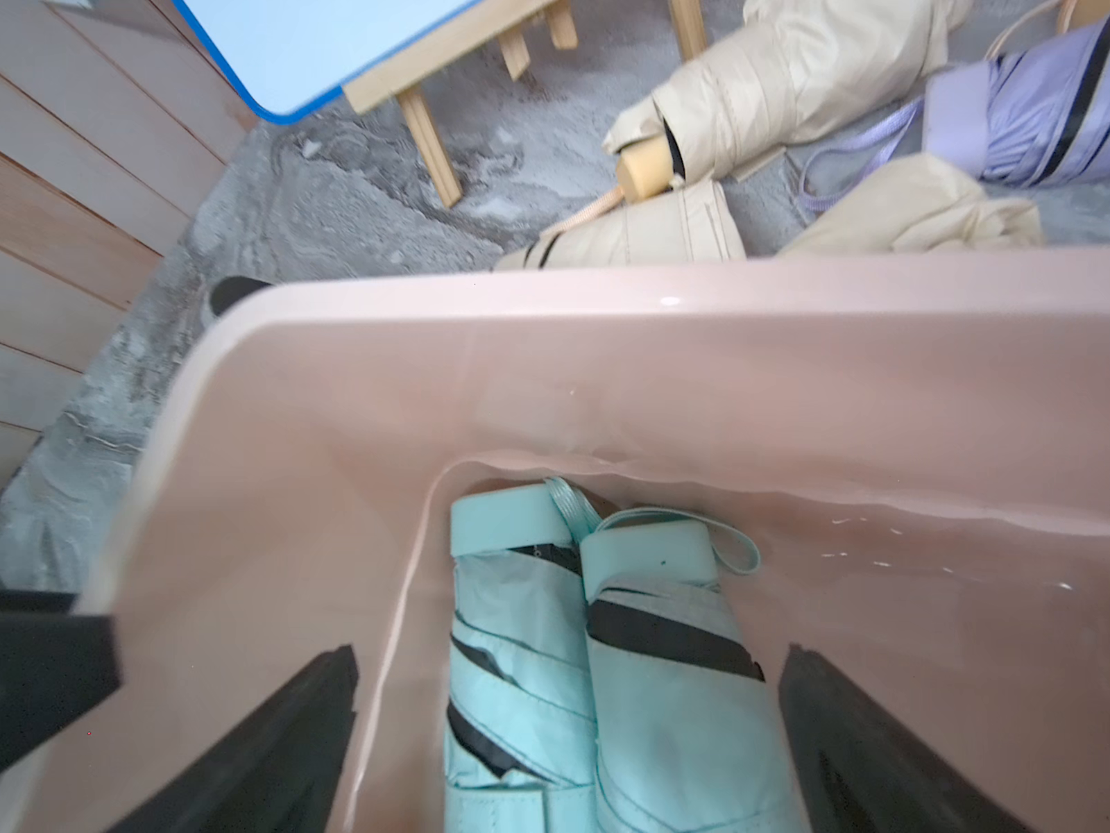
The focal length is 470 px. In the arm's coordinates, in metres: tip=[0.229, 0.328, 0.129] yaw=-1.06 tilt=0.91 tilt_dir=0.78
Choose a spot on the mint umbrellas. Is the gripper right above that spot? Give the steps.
Mint umbrellas: at (667, 684)
Where the gripper would land: (642, 656)
Offset right in the picture: about 0.007 m
Offset up in the picture: about -0.008 m
Picture right, in the arm's axes = (cos(yaw), sin(yaw)) = (cos(-1.06), sin(-1.06)) = (0.489, -0.872)
Picture up, in the arm's axes = (-sin(yaw), cos(yaw)) = (0.872, 0.489)
Move = offset right * picture right + offset up * picture up = 0.007 * (0.489, -0.872) + (-0.008) * (0.872, 0.489) = (-0.004, -0.010) m
Goal = tip + move = (0.229, 0.328) + (-0.004, -0.010) = (0.225, 0.318) m
Distance to move = sqrt((-0.004)^2 + (-0.010)^2) = 0.011 m
Lined up (within 0.02 m)? 0.011 < 0.02, so yes
